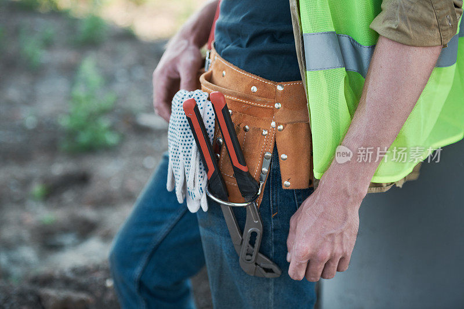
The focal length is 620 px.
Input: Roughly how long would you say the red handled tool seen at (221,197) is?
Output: About 25.6 cm
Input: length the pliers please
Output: About 24.9 cm
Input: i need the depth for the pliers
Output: About 80.3 cm
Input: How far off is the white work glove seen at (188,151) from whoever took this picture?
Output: About 82.7 cm
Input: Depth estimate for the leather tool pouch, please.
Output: About 80.9 cm
